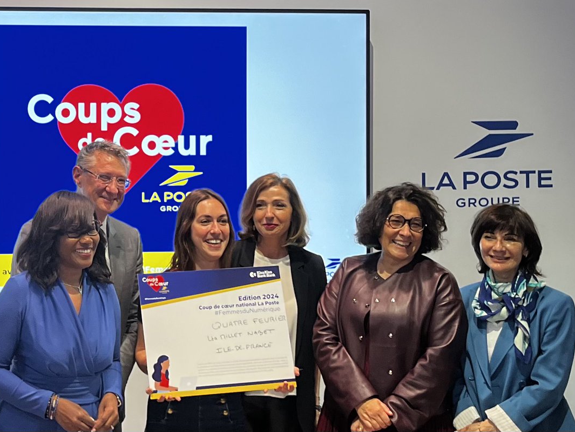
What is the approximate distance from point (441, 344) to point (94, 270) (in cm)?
136

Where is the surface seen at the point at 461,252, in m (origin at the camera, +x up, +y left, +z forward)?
(-0.22, -1.05, 4.02)

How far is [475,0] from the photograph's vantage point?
4.00m

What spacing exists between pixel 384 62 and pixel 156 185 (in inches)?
60.0

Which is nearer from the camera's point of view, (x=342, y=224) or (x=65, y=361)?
(x=65, y=361)

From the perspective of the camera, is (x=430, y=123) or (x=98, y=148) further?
(x=430, y=123)

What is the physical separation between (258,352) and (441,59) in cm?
225

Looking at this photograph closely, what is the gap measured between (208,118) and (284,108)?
0.45 metres

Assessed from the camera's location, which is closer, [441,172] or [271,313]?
[271,313]

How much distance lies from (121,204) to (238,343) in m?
1.29

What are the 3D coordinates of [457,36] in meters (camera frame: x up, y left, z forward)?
(1.07, -1.01, 3.99)

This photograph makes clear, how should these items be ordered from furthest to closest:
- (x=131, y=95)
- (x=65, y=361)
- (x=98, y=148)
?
1. (x=131, y=95)
2. (x=98, y=148)
3. (x=65, y=361)

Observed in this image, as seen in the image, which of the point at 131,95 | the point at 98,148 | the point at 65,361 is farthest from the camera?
the point at 131,95

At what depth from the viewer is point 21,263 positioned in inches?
99.0

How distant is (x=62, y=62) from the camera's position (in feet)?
12.5

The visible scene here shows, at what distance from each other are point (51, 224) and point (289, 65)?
6.27 ft

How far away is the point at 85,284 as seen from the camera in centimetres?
257

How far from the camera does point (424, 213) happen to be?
268cm

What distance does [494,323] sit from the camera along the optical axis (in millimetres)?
2609

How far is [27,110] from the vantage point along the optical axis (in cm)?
379

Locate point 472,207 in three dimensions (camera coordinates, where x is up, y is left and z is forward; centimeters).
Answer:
(5, -111, 401)

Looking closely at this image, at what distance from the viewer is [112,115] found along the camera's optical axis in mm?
3840

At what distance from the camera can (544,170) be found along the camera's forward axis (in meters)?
4.04
